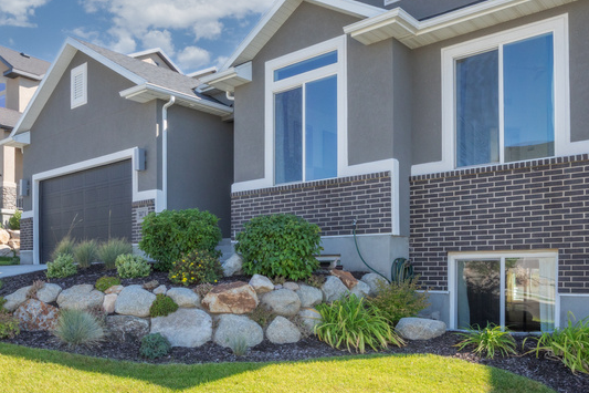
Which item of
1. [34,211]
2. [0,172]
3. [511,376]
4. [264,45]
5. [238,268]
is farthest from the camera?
[0,172]

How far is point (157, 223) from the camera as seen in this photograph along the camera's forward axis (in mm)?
9959

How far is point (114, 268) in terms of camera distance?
35.3ft

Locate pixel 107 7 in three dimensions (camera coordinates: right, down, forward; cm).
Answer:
(-536, -542, 1704)

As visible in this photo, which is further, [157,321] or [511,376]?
[157,321]

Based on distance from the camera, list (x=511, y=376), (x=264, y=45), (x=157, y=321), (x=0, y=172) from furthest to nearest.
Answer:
(x=0, y=172) → (x=264, y=45) → (x=157, y=321) → (x=511, y=376)

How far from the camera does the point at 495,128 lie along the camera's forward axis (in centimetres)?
916

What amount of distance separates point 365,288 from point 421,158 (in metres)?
2.34

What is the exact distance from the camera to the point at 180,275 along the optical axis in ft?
30.0

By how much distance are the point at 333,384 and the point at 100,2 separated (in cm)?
1445

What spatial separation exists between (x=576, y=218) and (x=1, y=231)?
19.7 metres

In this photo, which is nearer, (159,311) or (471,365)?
(471,365)

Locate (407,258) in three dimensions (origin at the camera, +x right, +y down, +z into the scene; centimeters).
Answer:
(172, 94, 970)

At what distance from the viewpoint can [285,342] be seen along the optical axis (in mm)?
7815

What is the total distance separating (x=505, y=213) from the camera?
8.90 metres

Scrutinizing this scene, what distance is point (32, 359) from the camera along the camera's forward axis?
6.79 meters

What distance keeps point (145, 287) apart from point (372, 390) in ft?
13.8

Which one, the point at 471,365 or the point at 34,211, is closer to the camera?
the point at 471,365

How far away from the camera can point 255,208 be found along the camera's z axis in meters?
11.4

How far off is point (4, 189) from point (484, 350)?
2057 cm

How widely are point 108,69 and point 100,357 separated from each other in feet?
28.2

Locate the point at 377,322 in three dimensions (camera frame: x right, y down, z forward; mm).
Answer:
(1018, 1563, 7848)

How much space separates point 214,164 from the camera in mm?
13788
